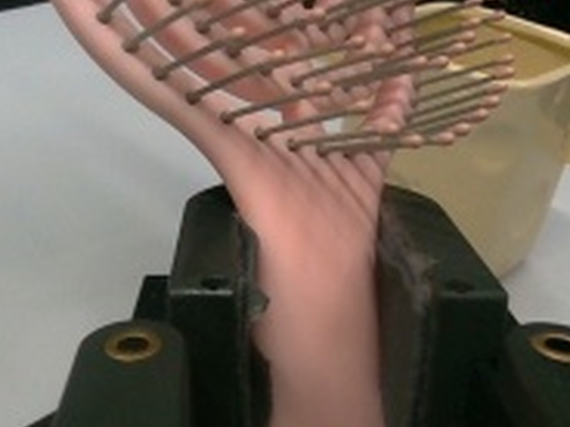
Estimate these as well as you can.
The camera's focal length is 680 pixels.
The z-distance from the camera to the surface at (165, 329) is 7.2 cm.
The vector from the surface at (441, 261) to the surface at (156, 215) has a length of 27.8 cm.
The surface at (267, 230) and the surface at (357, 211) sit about 1.3 cm from each other.
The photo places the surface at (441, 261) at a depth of 8.0 cm.
